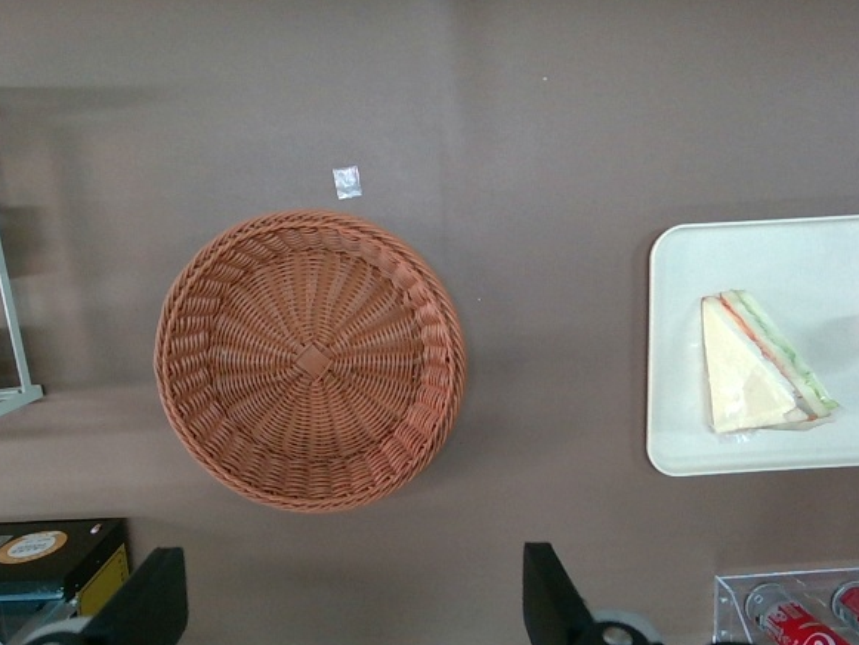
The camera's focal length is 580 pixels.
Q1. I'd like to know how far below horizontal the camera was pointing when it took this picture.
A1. 82°

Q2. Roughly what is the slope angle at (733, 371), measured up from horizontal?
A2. 17°

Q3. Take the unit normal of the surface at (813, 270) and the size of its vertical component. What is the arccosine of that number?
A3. 1°

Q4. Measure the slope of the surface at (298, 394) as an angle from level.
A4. 1°

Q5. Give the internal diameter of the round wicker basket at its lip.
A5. 27 centimetres

